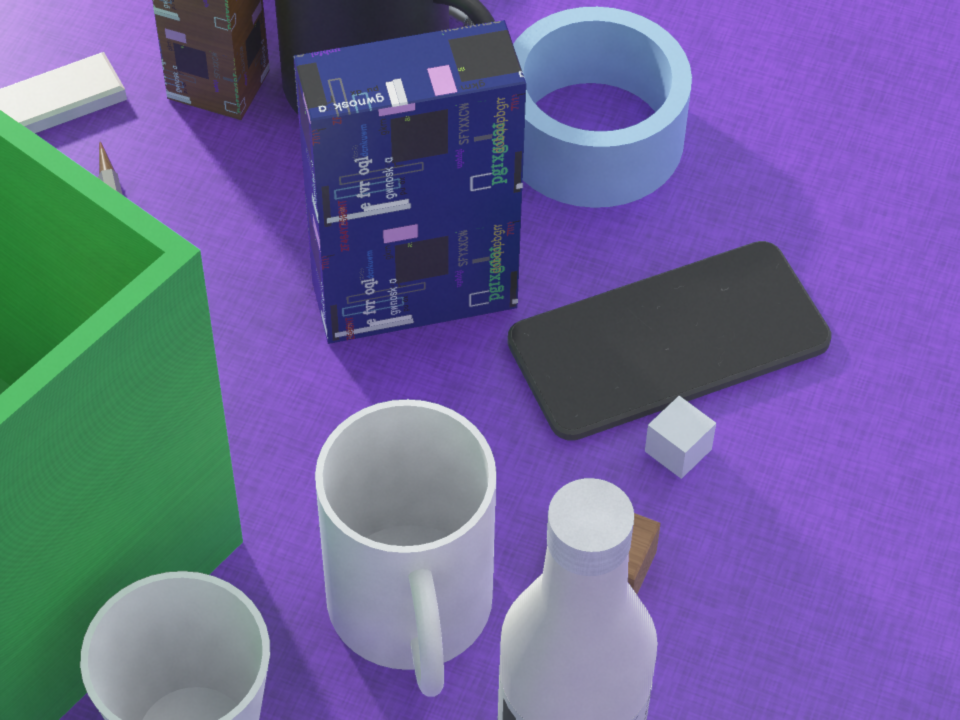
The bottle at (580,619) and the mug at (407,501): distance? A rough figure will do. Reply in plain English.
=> In the real scene, the bottle at (580,619) and the mug at (407,501) are separated by 23 centimeters, point to point.
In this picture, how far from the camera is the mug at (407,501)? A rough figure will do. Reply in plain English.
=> From the viewpoint of this photo, the mug at (407,501) is 104 centimeters away.
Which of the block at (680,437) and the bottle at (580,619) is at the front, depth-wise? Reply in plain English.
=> Of the block at (680,437) and the bottle at (580,619), the lower depth value goes to the bottle.
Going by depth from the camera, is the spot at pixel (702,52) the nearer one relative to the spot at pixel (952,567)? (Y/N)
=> N
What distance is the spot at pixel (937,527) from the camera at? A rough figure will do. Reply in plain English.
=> The spot at pixel (937,527) appears at a camera distance of 106 centimeters.
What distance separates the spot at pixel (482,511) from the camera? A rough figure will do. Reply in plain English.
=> The depth of the spot at pixel (482,511) is 95 centimeters.
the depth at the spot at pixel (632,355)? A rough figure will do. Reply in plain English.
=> The camera is separated from the spot at pixel (632,355) by 111 centimeters.
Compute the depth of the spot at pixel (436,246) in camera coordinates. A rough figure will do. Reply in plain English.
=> The spot at pixel (436,246) lies at roughly 108 centimeters from the camera.
